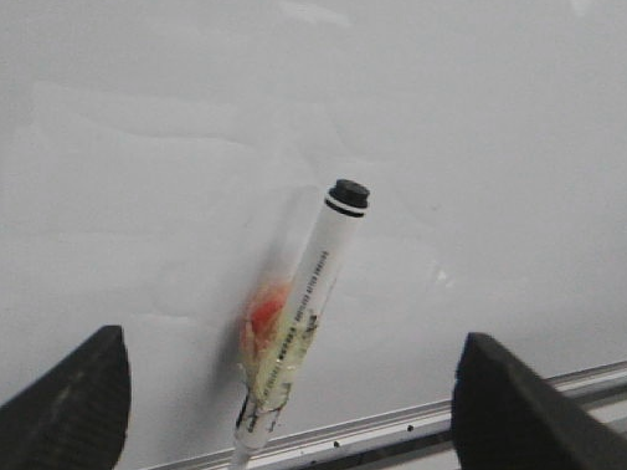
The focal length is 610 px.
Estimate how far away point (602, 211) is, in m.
0.314
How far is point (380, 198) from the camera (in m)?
0.243
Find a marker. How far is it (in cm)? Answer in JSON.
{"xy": [344, 207], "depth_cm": 20.6}
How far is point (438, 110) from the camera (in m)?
0.236
